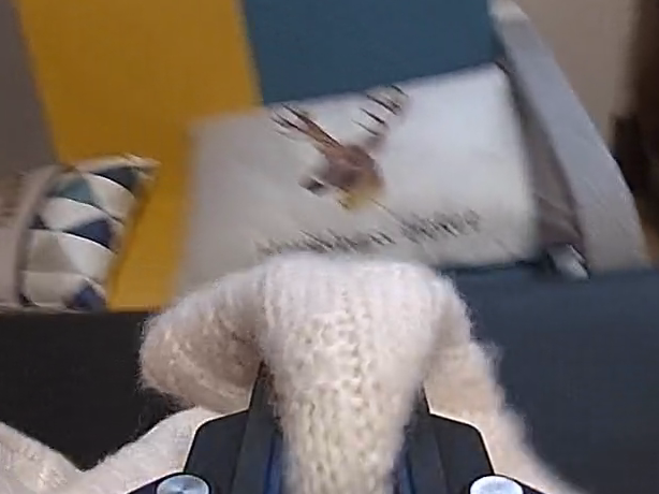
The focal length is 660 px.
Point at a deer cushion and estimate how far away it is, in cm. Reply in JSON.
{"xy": [412, 171], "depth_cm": 82.0}
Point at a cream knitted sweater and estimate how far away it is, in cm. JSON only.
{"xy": [359, 331], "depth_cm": 10.4}
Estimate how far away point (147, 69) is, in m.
1.002
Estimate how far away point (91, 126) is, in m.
1.046
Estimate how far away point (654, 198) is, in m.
1.270
